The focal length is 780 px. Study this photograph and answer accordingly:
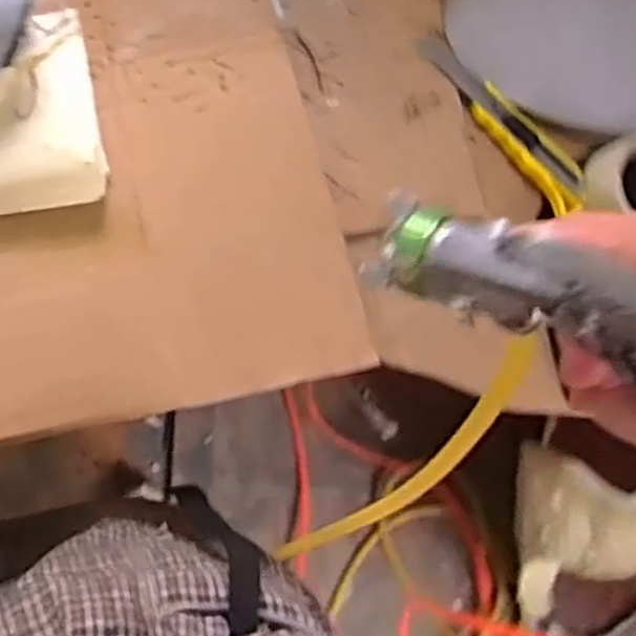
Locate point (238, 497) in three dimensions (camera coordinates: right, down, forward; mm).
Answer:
(-140, 280, 1326)

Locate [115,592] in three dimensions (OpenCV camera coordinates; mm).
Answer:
(-124, 160, 484)

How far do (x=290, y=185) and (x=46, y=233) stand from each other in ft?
0.654

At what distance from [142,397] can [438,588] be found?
89.2 cm

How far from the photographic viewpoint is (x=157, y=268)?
61.3 centimetres

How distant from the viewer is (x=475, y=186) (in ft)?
2.245

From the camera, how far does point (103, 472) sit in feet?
4.259

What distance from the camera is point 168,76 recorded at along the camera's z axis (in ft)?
2.052

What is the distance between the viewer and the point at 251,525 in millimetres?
1321

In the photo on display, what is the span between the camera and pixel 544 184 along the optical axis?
0.691 metres

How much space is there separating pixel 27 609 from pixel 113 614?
2.11 inches

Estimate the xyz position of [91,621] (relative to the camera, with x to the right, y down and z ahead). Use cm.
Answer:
(-13.0, 16.7, 45.6)

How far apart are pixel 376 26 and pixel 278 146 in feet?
0.525

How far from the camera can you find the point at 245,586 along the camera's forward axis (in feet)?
1.657

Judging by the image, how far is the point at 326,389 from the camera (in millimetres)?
1378

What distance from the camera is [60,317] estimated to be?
0.597 meters
